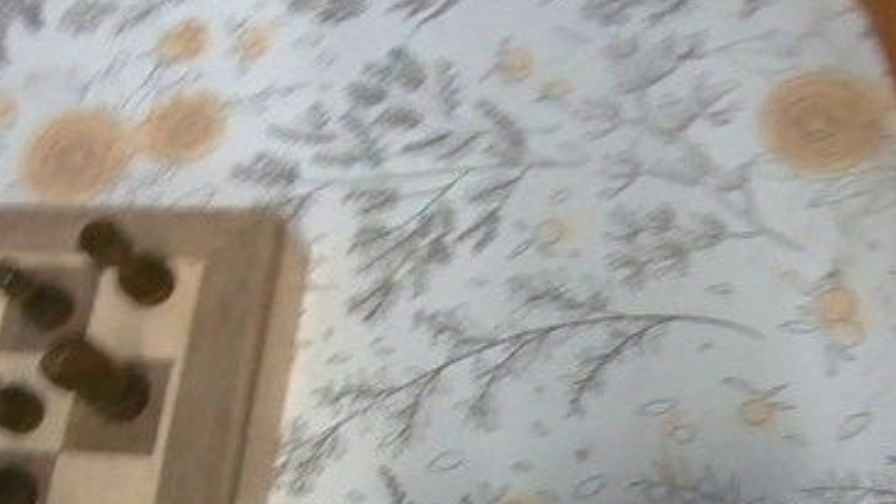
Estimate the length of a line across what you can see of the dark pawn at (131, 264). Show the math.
Physical span ≈ 3.2 cm
Edges: (89, 222), (165, 297)
Apparent span = √((165 − 89)² + (297 − 222)²) = 107 px
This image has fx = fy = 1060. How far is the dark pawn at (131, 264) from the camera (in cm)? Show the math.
Depth = focal length × physical span / apparent span = 1060 × 3.2 / 107 = 31.7 cm
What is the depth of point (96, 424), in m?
0.311
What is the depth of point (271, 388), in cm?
32.3
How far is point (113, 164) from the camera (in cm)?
37.3
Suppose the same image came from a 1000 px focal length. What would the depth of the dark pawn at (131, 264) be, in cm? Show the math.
Depth = focal length × physical span / apparent span = 1000 × 3.2 / 107 = 29.9 cm
